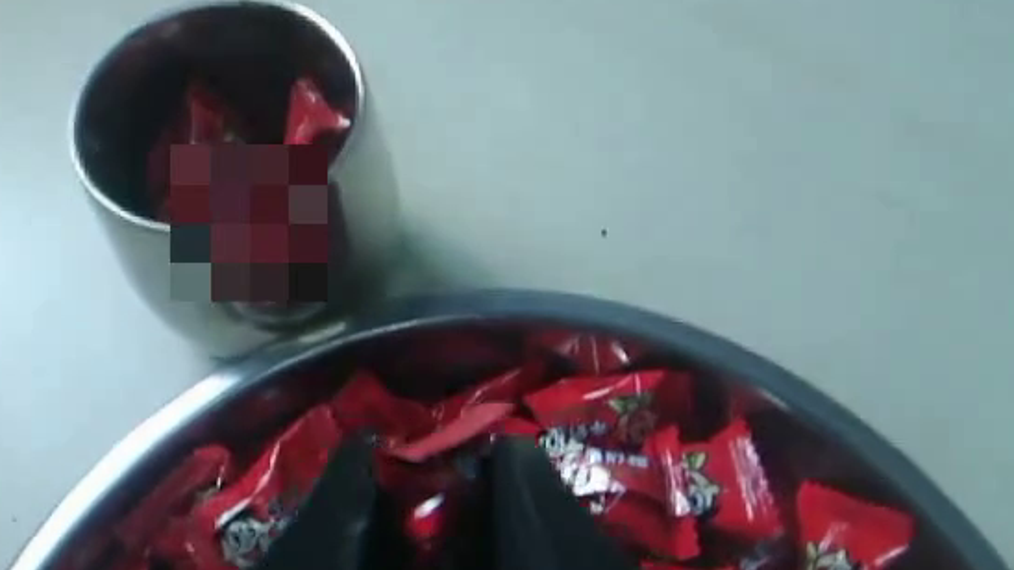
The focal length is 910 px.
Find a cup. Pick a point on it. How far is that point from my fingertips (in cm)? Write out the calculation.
Where the fingertips would meet: at (438, 501), depth ≈ 12.0 cm
Cup: at (247, 49), depth ≈ 22.9 cm
Forward = object depth − fingertip depth = 22.9 − 12.0 = 10.9 cm
Right of the fingertips ≈ -4.8 cm
Down from the fingertips ≈ -8.5 cm
Total distance = √(forward² + right² + down²) = √(10.9² + (-4.8)² + (-8.5)²) = 14.6 cm
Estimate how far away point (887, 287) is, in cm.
26.1
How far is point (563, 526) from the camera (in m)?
0.09
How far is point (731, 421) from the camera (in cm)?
21.4
